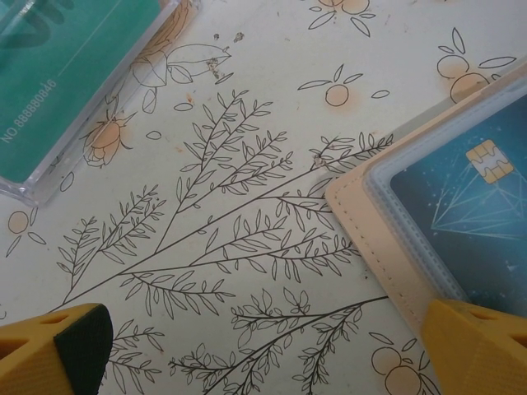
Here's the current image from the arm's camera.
In the camera view, does sliding the teal card at 61,45 away from the thin card at 464,193 mean moving it left or right?
Left.

To make the thin card at 464,193's bounding box enclose the teal card at 61,45 as well, do you extend it on the right or left side?
Left.

